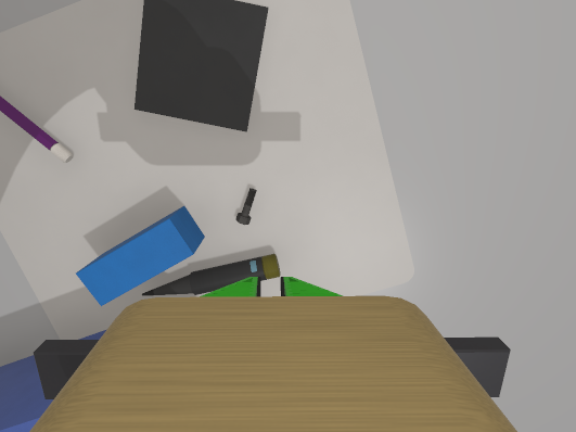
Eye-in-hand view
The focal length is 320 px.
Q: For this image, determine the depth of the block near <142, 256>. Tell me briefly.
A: Depth: 8.2 inches.
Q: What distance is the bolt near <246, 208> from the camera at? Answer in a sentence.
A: The camera is 9.2 inches from the bolt near <246, 208>.
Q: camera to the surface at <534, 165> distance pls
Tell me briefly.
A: Estimated at 9.6 inches.
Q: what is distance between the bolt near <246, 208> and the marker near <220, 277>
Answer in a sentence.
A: I'd say 2.1 inches.
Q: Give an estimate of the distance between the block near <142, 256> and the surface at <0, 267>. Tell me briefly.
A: About 5.5 inches, straight-line.
